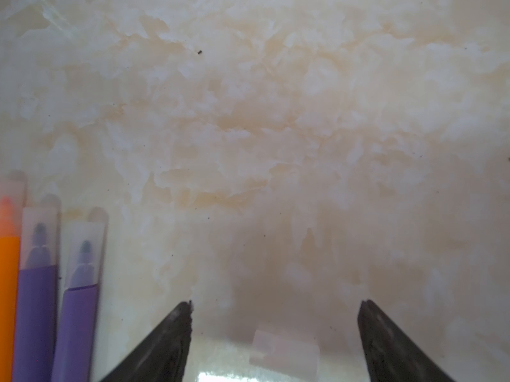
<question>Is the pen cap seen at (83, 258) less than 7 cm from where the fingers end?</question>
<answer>no</answer>
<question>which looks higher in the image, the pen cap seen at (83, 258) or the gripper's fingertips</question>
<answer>In the image, the pen cap seen at (83, 258) appears higher than the gripper's fingertips.</answer>
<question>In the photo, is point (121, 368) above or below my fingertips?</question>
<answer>Point (121, 368) appears below the fingertips in the photo.</answer>
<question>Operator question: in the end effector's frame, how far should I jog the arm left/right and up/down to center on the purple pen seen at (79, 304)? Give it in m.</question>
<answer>Move 0.114 m left and 0.022 m down.</answer>
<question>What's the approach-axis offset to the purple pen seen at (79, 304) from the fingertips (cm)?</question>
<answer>I'd say 2.0 cm.</answer>
